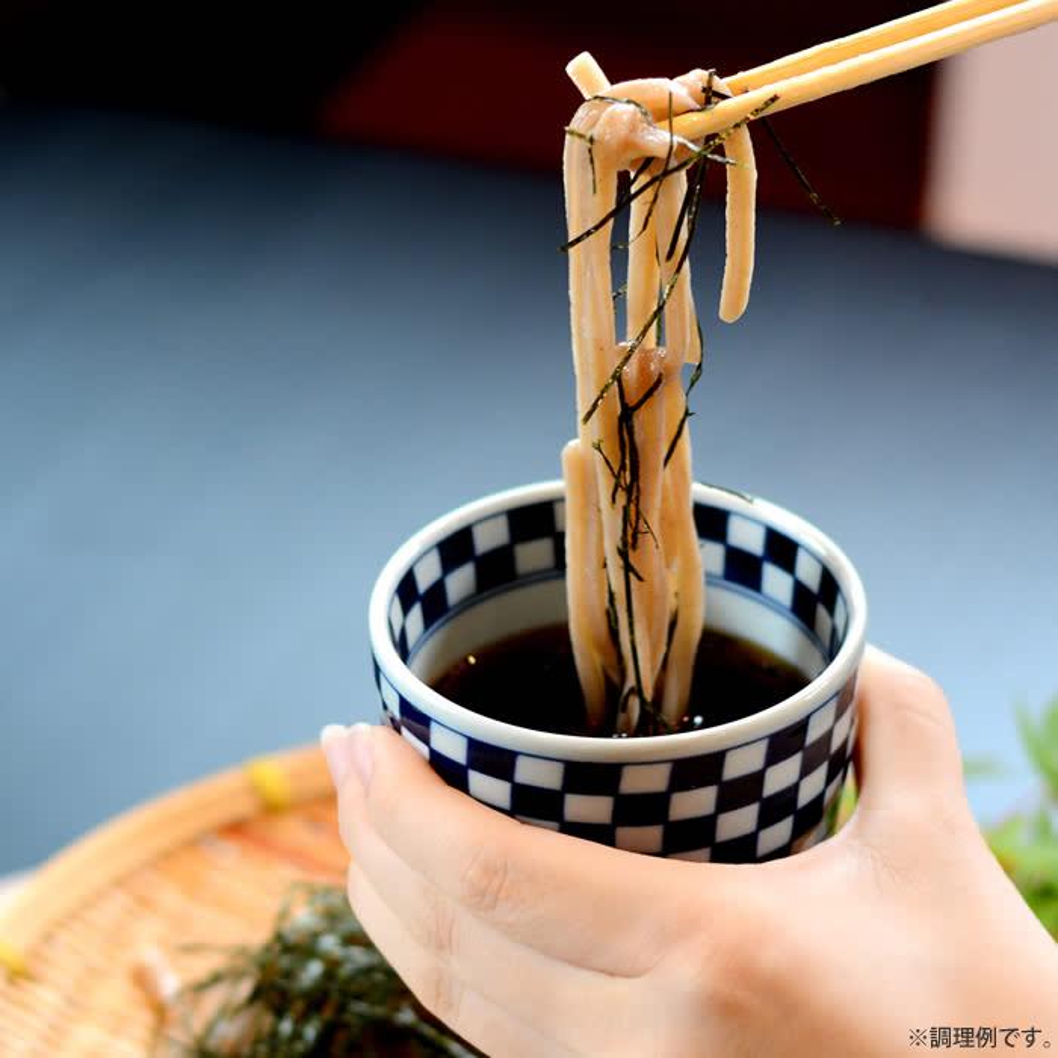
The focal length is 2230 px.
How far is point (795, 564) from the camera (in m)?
0.41
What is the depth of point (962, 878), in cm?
37.9
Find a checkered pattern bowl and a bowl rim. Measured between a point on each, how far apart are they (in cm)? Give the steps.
Checkered pattern bowl: pixel (655, 773), depth: about 36.7 cm
Bowl rim: pixel (594, 742), depth: about 36.3 cm
Offset across the image: about 1.1 cm
Depth offset = 36.7 - 36.3 = 0.4 cm
Distance = sqrt(offset across the image^2 + depth offset^2) = sqrt(1.1^2 + 0.4^2) = 1.2 cm
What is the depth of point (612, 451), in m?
0.38
